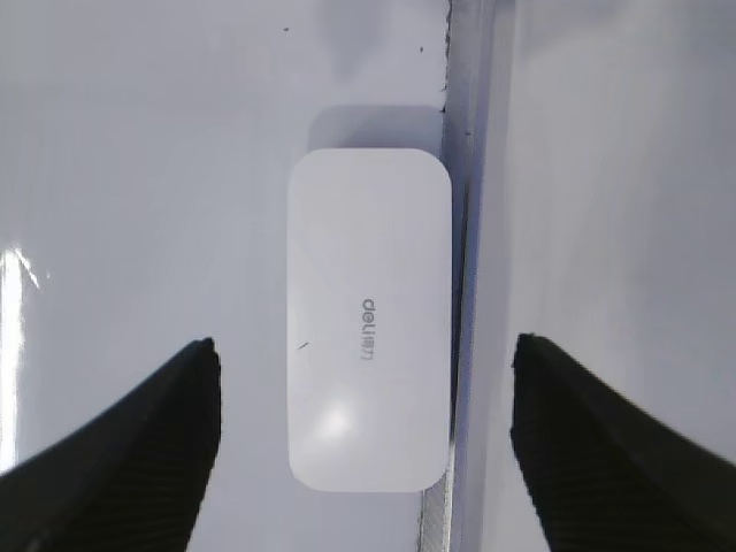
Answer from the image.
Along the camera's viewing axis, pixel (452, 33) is nine inches out.
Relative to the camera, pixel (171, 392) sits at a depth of four inches.
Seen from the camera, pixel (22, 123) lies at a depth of nine inches.
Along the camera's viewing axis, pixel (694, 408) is ten inches out.
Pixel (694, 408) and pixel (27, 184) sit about twelve inches from each other.
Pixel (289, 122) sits nine inches from the camera.
